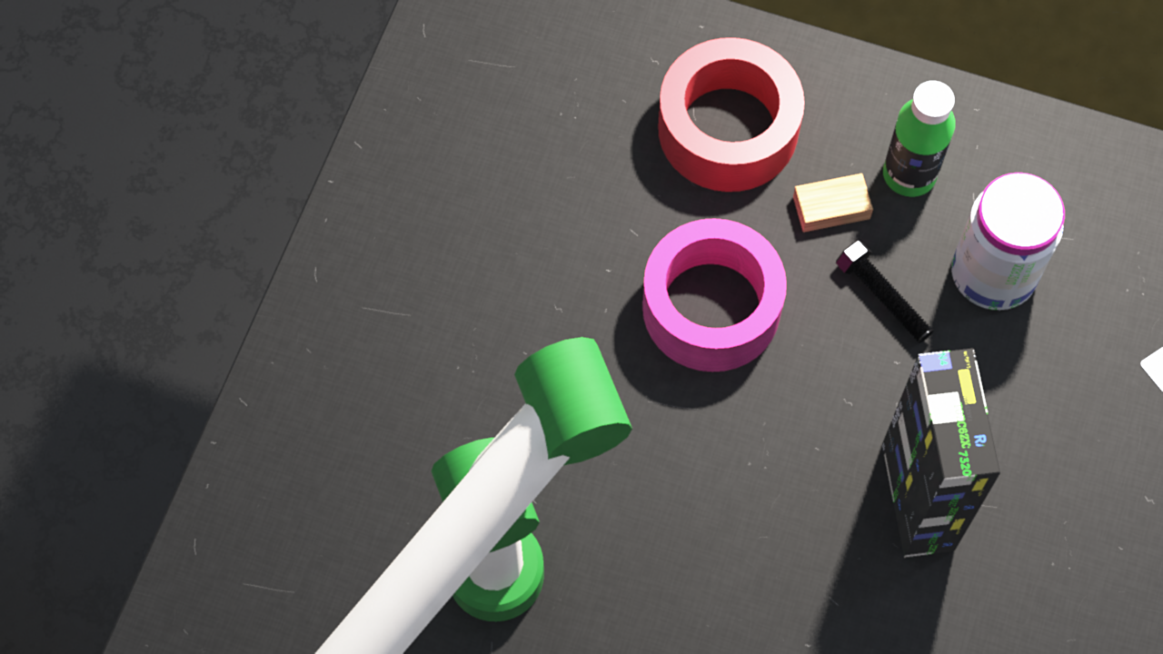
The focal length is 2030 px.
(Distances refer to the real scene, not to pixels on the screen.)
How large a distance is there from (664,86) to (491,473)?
0.497 m

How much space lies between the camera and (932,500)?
1391mm

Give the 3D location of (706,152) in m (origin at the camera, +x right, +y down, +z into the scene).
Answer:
(0.098, -0.137, 1.594)

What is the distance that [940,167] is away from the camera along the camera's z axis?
63.39 inches

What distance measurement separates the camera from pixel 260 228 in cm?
243.7

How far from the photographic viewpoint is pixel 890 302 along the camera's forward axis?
1.577 meters

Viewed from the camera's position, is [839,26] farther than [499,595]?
Yes

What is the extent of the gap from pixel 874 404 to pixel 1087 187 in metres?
0.260

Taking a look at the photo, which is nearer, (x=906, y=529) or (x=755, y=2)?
(x=906, y=529)

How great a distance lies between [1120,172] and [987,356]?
20.1cm

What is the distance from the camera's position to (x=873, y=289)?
5.203 ft

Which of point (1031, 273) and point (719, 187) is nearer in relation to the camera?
point (1031, 273)

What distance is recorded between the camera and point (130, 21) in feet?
8.365

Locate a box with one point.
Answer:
(939, 452)

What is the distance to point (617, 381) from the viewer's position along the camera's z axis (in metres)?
1.570

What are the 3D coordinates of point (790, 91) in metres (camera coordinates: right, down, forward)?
(0.166, -0.187, 1.615)

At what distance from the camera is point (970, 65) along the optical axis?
2320 mm

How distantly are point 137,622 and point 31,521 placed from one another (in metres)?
0.851
